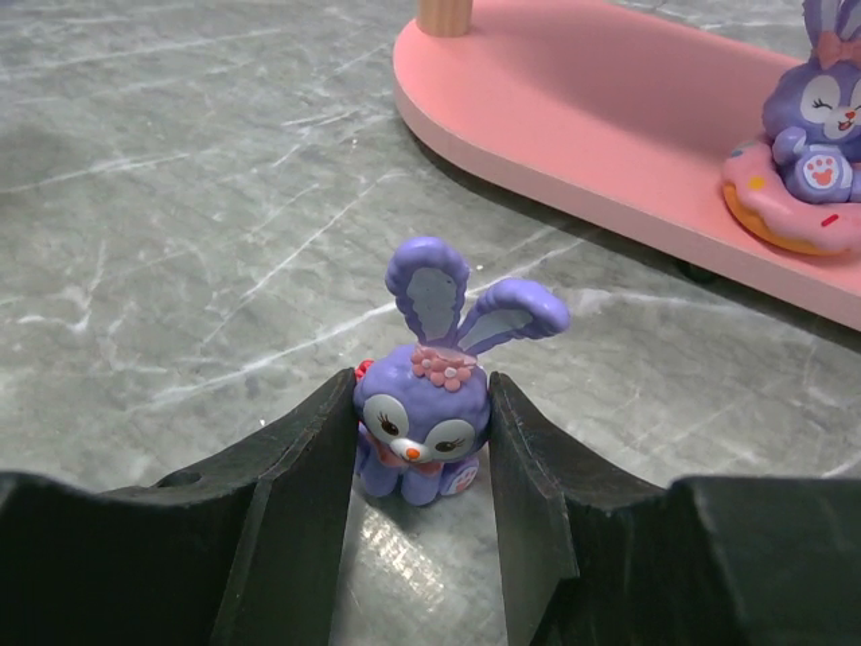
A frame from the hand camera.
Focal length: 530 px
With respect to the TCP, which is closer, the long-eared bunny at (811, 115) or the purple bunny toy at (420, 397)?
(1) the purple bunny toy
(2) the long-eared bunny
Answer:
(1) the purple bunny toy
